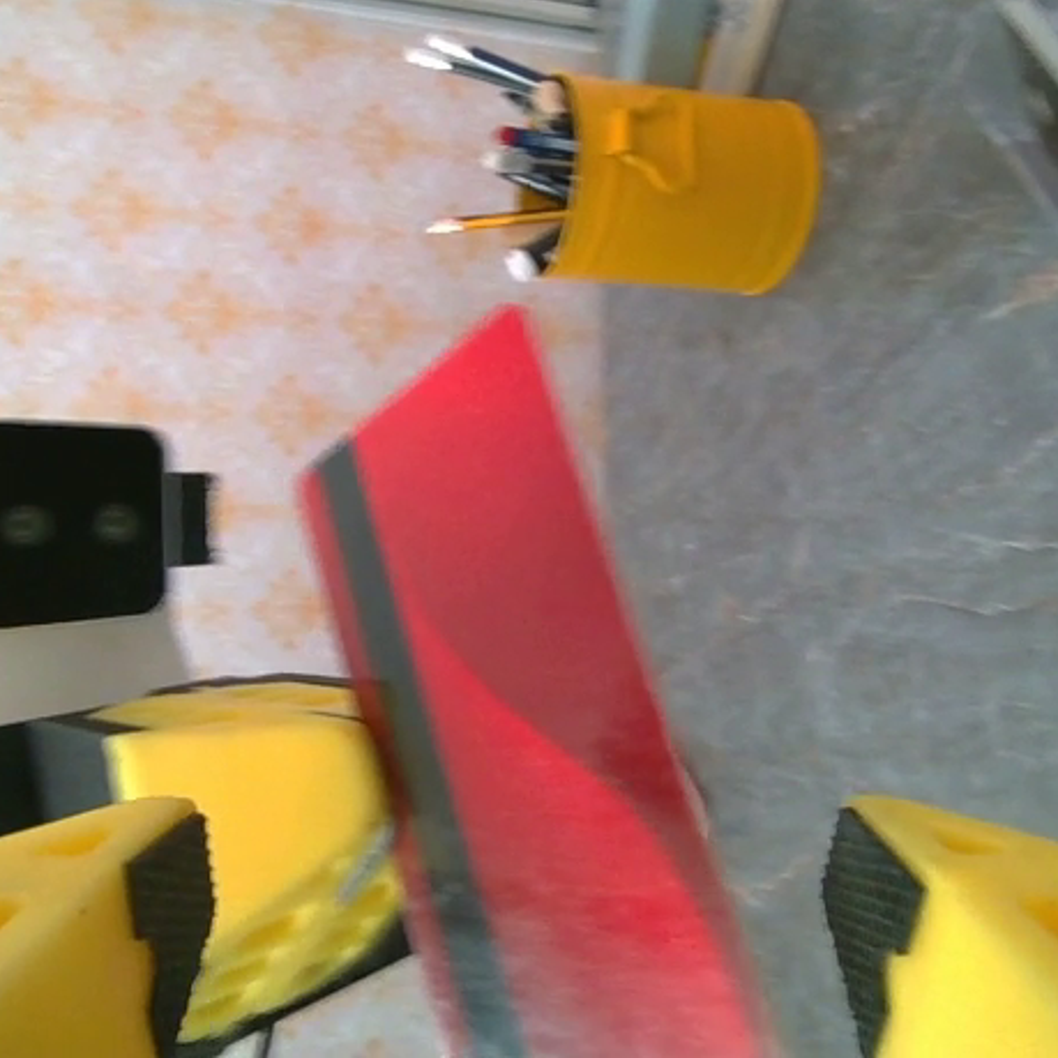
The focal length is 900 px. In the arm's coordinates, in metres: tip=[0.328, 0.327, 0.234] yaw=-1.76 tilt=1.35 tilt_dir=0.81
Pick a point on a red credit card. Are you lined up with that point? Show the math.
Red credit card: pixel (575, 930)
Where the gripper would land, going straight down: (613, 829)
Error right in the picture: about -0.006 m
Error up in the picture: about -0.012 m
Picture right, in the arm's axes = (cos(yaw), sin(yaw)) = (cos(-1.76), sin(-1.76)) = (-0.188, -0.982)
Picture up, in the arm's axes = (-sin(yaw), cos(yaw)) = (0.982, -0.188)
Move = error right * picture right + error up * picture up = -0.006 * (-0.188, -0.982) + (-0.012) * (0.982, -0.188) = (-0.011, 0.008) m
New position = tip + move = (0.328, 0.327) + (-0.011, 0.008) = (0.317, 0.335) m
Length of the move = sqrt((-0.011)^2 + 0.008^2) = 0.014 m
Lined up (within 0.02 m)? 0.014 < 0.02, so yes
